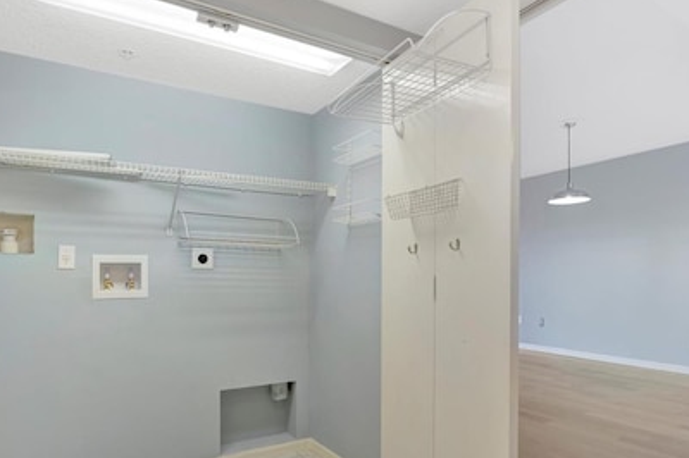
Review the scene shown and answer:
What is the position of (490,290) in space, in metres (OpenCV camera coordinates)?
(0.50, 0.22, 1.44)

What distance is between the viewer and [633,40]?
2699mm

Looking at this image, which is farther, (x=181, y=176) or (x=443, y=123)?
(x=181, y=176)

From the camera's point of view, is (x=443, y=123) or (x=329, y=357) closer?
(x=443, y=123)

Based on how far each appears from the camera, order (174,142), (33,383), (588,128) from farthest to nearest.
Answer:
1. (588,128)
2. (174,142)
3. (33,383)

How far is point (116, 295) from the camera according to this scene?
2.52 meters

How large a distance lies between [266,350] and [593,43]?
287 centimetres

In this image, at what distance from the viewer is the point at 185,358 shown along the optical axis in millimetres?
2646

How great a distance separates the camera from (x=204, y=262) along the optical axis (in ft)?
9.06

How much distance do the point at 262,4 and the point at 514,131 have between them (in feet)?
3.52

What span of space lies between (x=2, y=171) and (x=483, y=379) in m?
2.53

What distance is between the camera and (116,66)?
8.28 feet

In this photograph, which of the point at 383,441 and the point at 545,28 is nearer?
the point at 383,441

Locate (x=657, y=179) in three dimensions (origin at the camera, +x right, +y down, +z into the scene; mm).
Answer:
(4026, -602, 5441)

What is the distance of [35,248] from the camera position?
237cm

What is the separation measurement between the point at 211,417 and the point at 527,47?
3.07 meters

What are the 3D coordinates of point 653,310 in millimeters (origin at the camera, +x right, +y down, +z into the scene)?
(4005, 1074, 5298)

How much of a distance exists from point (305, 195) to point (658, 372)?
4892 millimetres

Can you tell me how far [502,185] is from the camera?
1.41 metres

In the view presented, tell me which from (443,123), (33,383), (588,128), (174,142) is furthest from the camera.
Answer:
(588,128)

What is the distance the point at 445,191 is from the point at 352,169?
1.12 meters

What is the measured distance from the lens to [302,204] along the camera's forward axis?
311 centimetres

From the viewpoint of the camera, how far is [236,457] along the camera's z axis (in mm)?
2688
